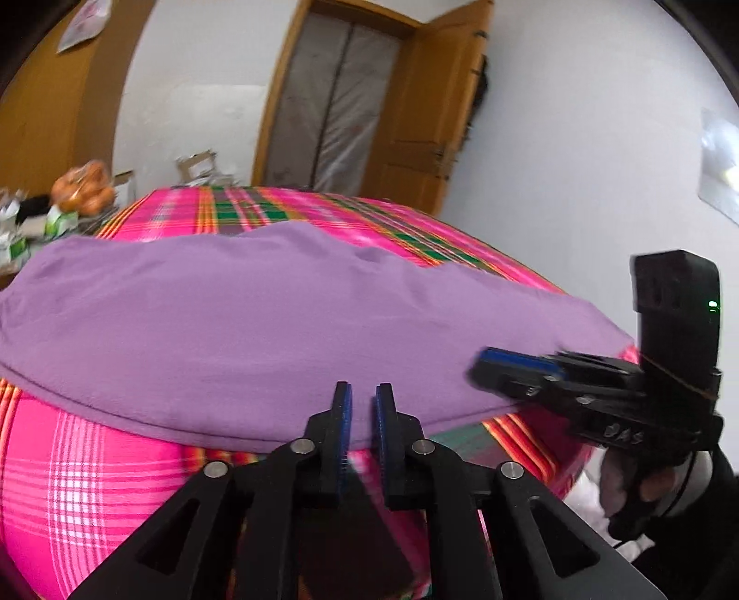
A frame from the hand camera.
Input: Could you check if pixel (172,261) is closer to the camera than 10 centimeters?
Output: No
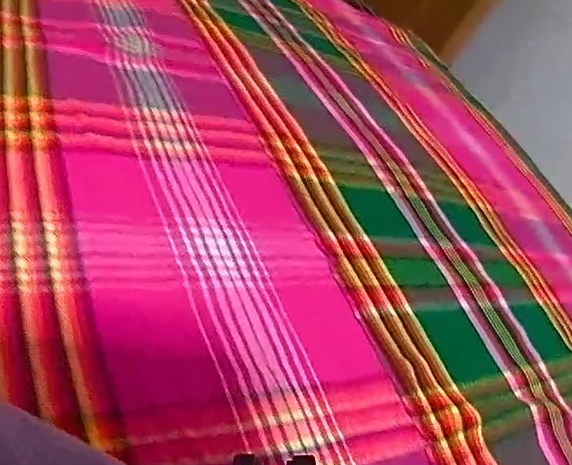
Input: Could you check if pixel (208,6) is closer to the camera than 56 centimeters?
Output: Yes
